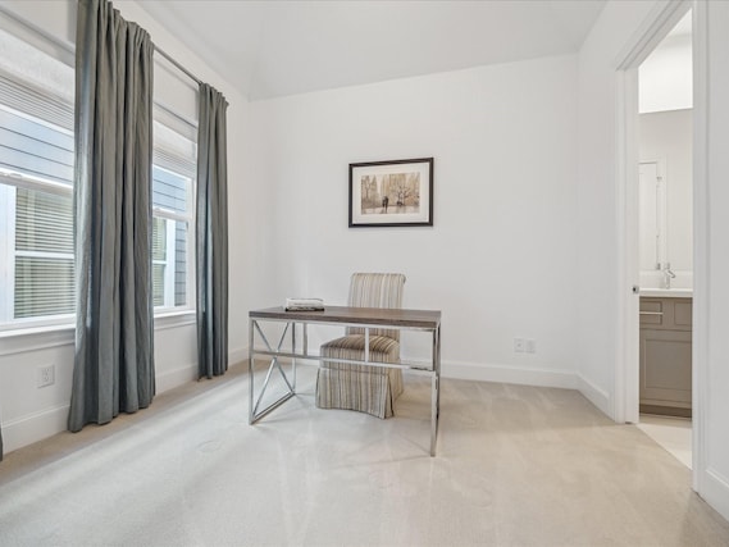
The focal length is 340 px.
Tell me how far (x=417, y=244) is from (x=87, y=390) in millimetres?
2623

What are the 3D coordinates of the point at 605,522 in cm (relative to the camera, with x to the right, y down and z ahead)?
(91, 93, 126)

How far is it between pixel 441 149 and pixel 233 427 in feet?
9.10

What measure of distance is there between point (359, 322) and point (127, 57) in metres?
2.30

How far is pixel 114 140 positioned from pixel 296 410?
207cm

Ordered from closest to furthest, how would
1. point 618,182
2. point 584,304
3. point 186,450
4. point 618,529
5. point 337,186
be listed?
1. point 618,529
2. point 186,450
3. point 618,182
4. point 584,304
5. point 337,186

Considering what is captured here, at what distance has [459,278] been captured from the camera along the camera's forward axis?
3078 mm

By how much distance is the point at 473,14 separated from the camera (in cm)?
274

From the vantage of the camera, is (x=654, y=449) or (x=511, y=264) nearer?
(x=654, y=449)

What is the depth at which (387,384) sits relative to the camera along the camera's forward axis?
2207mm

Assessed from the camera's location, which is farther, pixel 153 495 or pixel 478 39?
pixel 478 39

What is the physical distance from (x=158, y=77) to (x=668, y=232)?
14.1ft

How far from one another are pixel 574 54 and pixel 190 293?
3925mm

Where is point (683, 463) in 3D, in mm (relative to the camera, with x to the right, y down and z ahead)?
(1594, 946, 1671)

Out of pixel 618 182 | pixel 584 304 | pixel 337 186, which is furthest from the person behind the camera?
pixel 337 186

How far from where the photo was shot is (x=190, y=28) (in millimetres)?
2748

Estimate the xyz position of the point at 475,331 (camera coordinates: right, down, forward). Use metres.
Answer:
(1.00, 0.52, 3.03)

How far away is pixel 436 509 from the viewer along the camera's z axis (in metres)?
1.33

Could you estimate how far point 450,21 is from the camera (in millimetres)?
2806

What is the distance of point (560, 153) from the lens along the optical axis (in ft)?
9.33

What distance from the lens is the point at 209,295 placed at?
9.79 feet

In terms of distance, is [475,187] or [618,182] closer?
[618,182]

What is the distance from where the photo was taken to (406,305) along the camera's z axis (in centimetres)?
322
